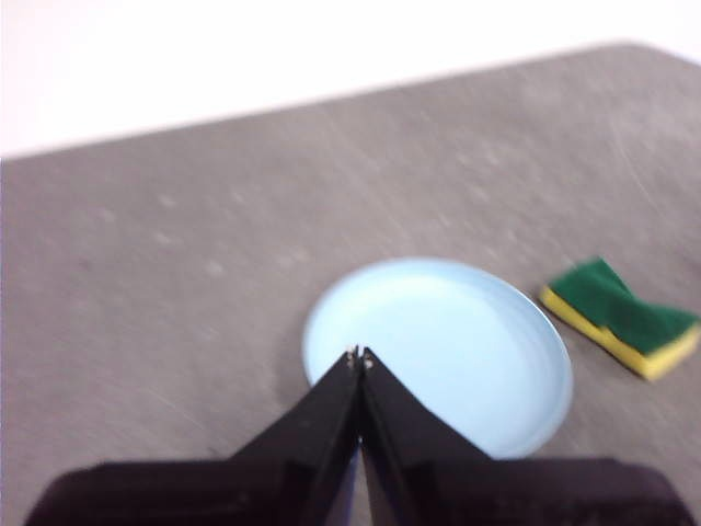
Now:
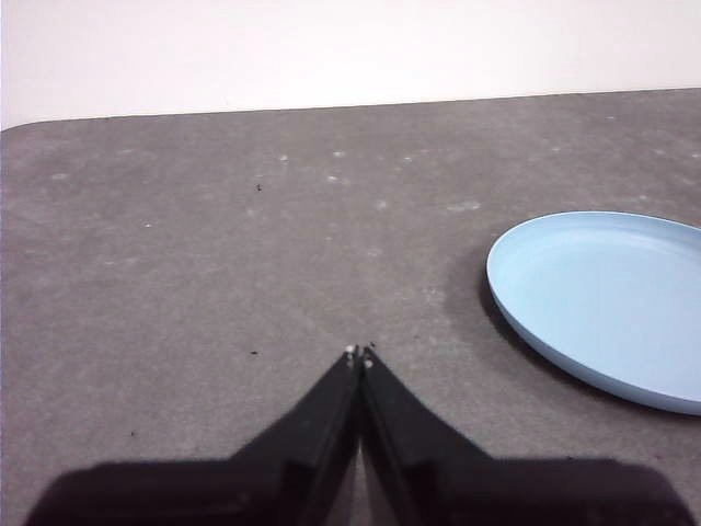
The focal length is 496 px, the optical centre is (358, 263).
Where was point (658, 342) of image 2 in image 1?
[443, 394]
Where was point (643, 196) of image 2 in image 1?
[447, 221]
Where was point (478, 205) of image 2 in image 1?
[305, 254]
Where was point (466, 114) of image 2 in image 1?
[294, 126]
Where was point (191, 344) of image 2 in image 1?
[34, 491]
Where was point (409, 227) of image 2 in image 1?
[241, 294]
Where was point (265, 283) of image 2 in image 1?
[101, 397]
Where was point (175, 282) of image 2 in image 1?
[7, 415]
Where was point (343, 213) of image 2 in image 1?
[175, 286]
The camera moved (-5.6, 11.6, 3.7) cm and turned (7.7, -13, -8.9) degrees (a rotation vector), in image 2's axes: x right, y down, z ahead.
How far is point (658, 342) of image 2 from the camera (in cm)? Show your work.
Match in image 1: (443, 394)
Lens distortion: small
Without the rotation = (443, 394) rotated by (-7.7, 13, 8.9) degrees = (543, 502)
Parallax in y = 502 - 342 = 160 px
Pixels from centre = 502 - 263 = 239 px
Depth = (focal length * move down - pixels from centre * move ahead) / parallax = (496 * 11.6 - 239 * 3.7) / 160 = (5753.6 - 884.3) / 160 = 4869.3 / 160 = 30.4 cm
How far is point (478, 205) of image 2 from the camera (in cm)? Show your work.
Match in image 1: (305, 254)
Lens distortion: small
Without the rotation = (305, 254) rotated by (-7.7, 13, 8.9) degrees = (415, 322)
Parallax in y = 322 - 205 = 117 px
Pixels from centre = 322 - 263 = 59 px
Depth = (focal length * move down - pixels from centre * move ahead) / parallax = (496 * 11.6 - 59 * 3.7) / 117 = (5753.6 - 218.3) / 117 = 5535.3 / 117 = 47.3 cm
